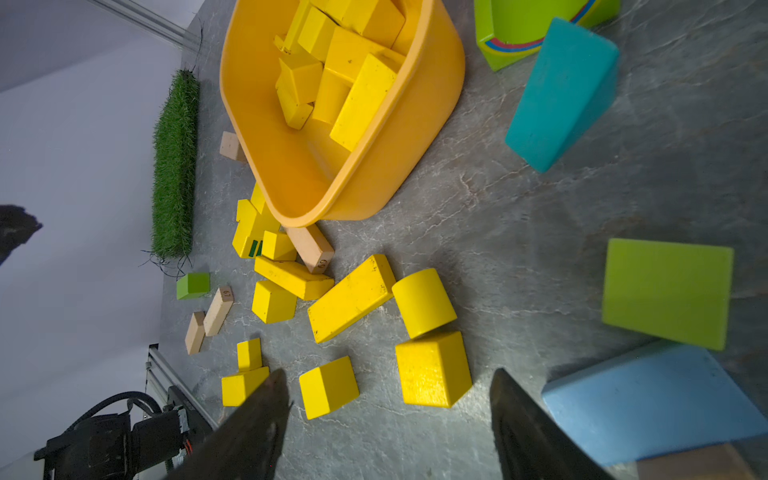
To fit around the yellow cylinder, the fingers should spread 1.1 inches.
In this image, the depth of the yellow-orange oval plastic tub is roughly 9.2 inches.
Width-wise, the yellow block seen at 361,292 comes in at 1.2 inches.
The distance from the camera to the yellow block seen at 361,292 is 7.8 inches.
